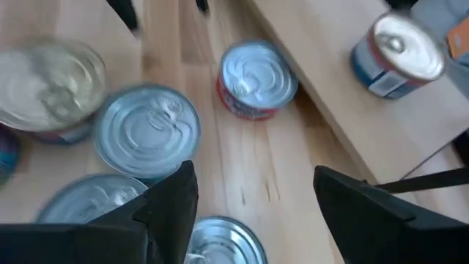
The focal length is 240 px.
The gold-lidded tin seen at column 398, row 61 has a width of 3 inches.
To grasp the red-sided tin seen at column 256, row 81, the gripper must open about 3 inches.
